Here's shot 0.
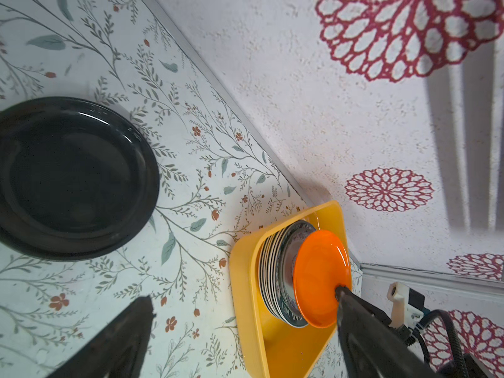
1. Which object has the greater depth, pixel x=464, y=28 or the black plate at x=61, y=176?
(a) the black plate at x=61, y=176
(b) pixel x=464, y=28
b
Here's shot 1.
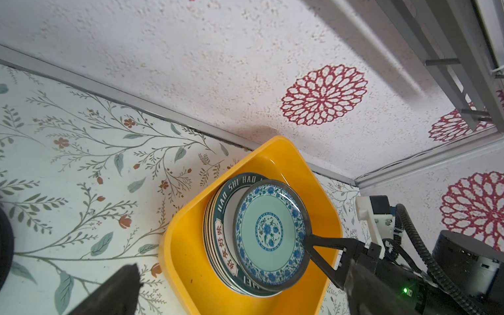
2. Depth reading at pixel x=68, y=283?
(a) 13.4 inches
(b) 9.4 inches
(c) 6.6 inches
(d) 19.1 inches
b
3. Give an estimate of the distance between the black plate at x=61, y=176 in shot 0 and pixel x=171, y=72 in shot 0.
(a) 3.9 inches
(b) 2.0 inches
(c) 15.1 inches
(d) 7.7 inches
d
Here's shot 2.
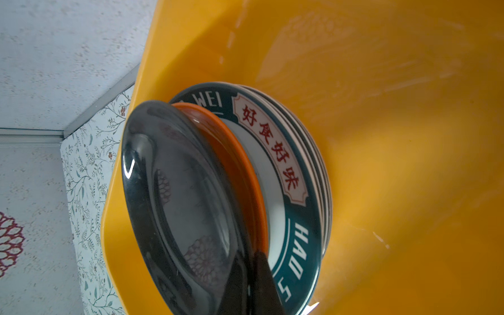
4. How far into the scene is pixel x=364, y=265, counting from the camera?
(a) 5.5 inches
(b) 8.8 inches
a
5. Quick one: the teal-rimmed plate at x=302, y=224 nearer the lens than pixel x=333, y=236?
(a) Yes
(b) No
a
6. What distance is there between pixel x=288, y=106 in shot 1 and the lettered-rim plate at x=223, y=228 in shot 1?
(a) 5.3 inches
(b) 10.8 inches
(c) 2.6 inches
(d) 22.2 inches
b
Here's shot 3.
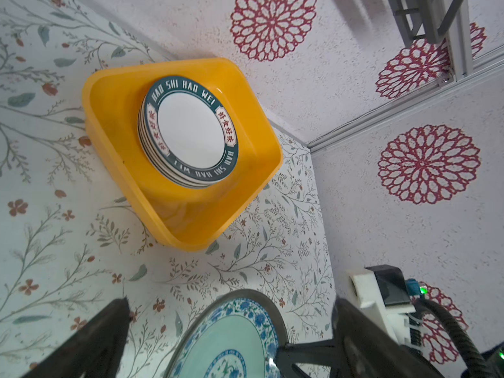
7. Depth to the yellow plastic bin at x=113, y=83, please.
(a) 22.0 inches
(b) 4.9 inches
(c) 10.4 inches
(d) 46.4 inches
c
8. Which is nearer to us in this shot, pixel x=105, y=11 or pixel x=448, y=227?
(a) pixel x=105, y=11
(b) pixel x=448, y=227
a
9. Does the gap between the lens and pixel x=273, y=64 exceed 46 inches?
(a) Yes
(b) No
b
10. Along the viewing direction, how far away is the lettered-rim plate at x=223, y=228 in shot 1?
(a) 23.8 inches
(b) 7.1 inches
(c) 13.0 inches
c
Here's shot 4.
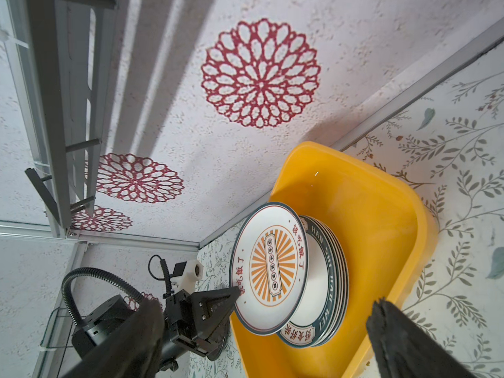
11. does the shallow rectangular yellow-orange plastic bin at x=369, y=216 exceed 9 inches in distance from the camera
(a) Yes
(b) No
a
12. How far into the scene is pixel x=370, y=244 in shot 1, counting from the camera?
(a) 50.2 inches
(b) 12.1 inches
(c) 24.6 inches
b
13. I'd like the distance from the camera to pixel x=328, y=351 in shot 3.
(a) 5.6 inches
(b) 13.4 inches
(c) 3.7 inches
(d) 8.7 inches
d
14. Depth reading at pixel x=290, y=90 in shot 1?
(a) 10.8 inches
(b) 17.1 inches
b
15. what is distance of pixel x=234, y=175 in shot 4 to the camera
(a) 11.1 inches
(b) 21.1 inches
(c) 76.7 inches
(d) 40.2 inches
b
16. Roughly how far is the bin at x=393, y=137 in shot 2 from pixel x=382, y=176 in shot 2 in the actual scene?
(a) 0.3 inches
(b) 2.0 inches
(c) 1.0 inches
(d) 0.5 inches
c
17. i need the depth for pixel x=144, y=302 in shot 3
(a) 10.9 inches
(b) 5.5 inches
a
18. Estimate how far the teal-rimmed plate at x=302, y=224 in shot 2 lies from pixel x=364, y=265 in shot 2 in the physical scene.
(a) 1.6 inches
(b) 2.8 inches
b
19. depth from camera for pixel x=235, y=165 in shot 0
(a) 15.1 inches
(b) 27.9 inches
a
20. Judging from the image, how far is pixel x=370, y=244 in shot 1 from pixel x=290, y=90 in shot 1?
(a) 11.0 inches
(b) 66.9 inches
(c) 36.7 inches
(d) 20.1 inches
a
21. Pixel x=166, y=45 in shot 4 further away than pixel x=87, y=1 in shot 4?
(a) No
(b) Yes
b
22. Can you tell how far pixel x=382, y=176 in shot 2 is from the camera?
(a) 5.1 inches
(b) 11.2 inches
a
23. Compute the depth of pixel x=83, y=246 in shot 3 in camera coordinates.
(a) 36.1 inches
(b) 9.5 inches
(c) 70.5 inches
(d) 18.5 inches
b
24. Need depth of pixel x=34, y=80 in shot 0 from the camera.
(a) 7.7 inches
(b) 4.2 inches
a
